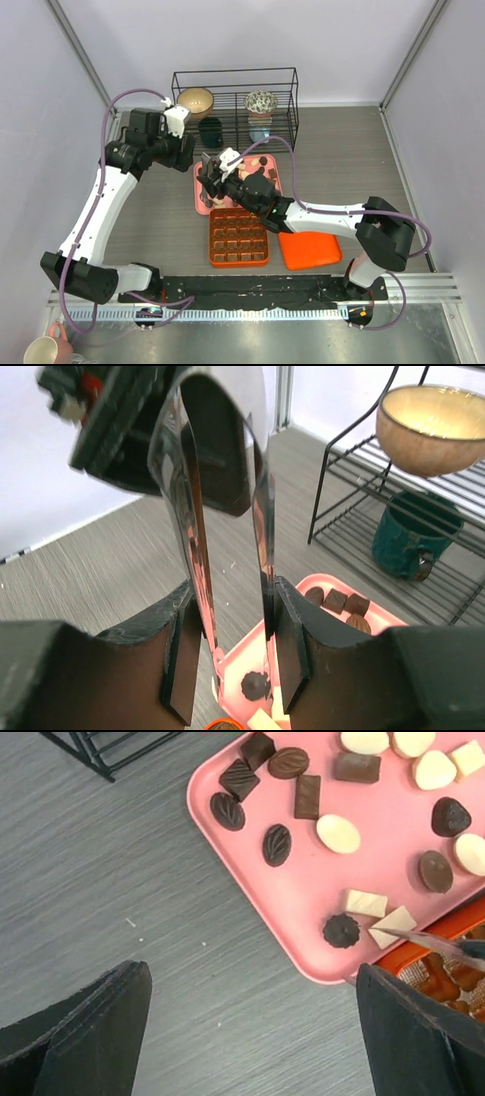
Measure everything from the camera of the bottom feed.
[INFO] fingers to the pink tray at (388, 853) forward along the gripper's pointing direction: 0.207 meters.
